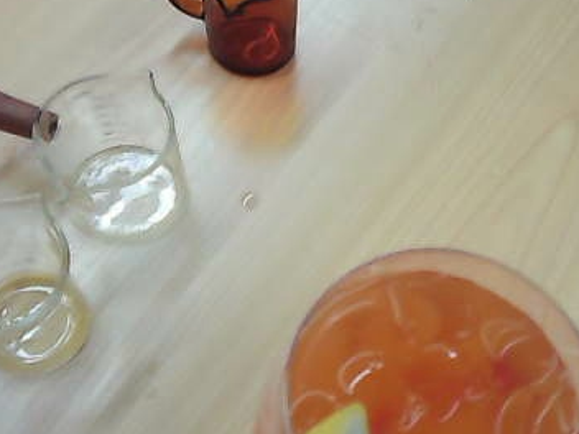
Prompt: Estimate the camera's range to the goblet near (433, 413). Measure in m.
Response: 0.160 m

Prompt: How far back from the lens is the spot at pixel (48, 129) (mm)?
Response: 368 mm

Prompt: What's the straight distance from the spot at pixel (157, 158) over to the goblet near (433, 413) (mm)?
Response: 275 mm

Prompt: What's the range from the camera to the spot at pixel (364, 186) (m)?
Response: 0.401 m

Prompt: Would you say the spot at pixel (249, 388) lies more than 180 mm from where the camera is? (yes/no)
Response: Yes

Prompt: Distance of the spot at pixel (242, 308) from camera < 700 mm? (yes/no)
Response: Yes

